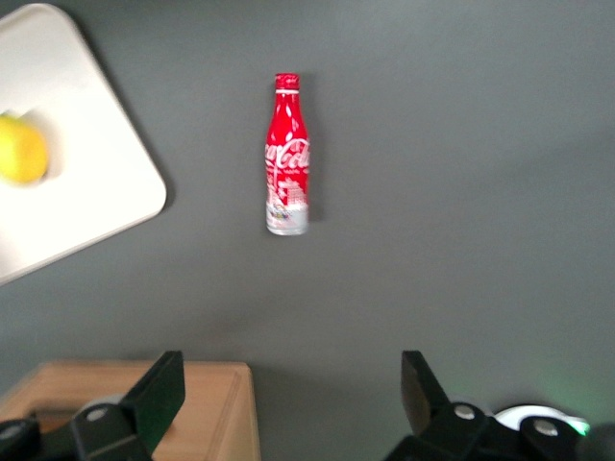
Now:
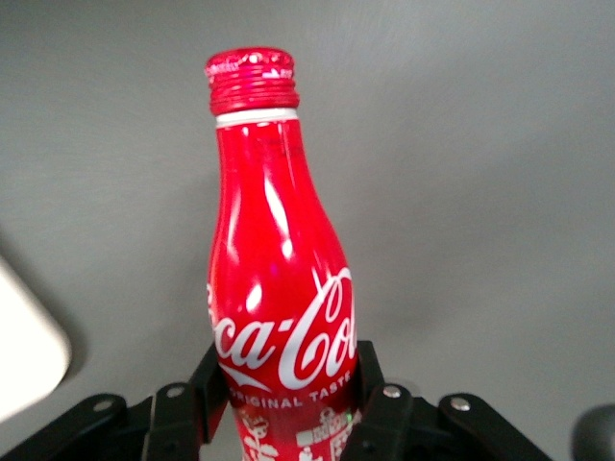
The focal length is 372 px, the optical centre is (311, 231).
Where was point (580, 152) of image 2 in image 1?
[482, 105]
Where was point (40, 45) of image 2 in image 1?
[163, 16]
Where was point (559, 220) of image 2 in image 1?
[465, 149]
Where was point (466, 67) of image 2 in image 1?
[409, 44]
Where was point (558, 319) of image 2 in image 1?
[461, 216]
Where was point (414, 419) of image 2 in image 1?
on the gripper
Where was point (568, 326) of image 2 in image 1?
[468, 222]
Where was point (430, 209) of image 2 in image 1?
[380, 133]
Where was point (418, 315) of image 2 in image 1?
[368, 201]
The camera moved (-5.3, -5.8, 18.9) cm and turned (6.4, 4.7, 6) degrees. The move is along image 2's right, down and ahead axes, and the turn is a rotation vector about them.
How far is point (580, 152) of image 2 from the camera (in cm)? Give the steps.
In image 1: (482, 105)
Lens distortion: small
Corrected for the turn = (482, 105) rotated by (-6.4, -4.7, -6) degrees = (431, 139)
Disparity in x = 431 - 580 = -149 px
Pixels from centre = 431 - 311 = 120 px
Depth = (focal length · move right - pixels from centre · move ahead) / disparity = (372 · (-5.3) - 120 · 18.9) / (-149) = (-1971.6 - 2268) / (-149) = -4239.6 / (-149) = 28.5 cm
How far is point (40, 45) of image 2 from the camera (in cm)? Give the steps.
In image 1: (163, 16)
Lens distortion: small
Corrected for the turn = (163, 16) rotated by (-6.4, -4.7, -6) degrees = (116, 79)
Disparity in x = 116 - 40 = 76 px
Pixels from centre = 116 - 311 = -195 px
Depth = (focal length · move right - pixels from centre · move ahead) / disparity = (372 · (-5.3) - (-195) · 18.9) / 76 = (-1971.6 - (-3685.5)) / 76 = 1713.9 / 76 = 22.6 cm
